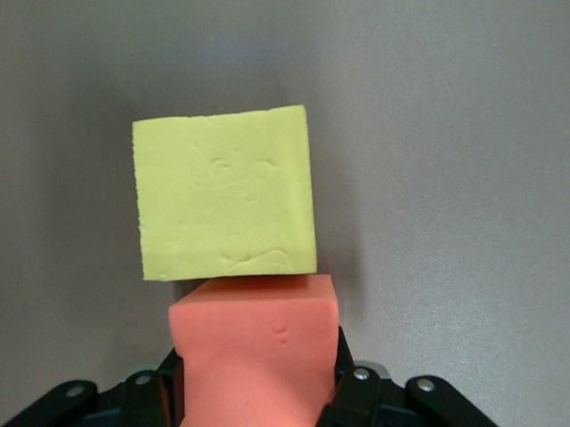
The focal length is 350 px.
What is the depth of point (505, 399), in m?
0.168
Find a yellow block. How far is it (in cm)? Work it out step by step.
Position in the image: (224, 180)
Edges: (138, 202), (311, 188)
Size in pixels = sqrt((311 - 138)^2 + (202 - 188)^2) = 174 px
True size ≈ 6.3 cm
Distance from the camera = focal length * true size / size in pixels = 350 * 6.3 / 174 = 12.7 cm
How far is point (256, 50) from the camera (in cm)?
18.1
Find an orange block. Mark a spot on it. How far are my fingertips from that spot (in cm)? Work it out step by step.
Where the fingertips would meet: pixel (264, 340), depth ≈ 16.4 cm
Orange block: pixel (256, 338), depth ≈ 12.3 cm
Forward = object depth - fingertip depth = 12.3 - 16.4 = -4.1 cm
Right of the fingertips ≈ 0.0 cm
Down from the fingertips ≈ -1.6 cm
Straight-line distance = sqrt(forward^2 + right^2 + down^2) = sqrt((-4.1)^2 + 0.0^2 + (-1.6)^2) = 4.4 cm
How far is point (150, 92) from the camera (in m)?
0.189
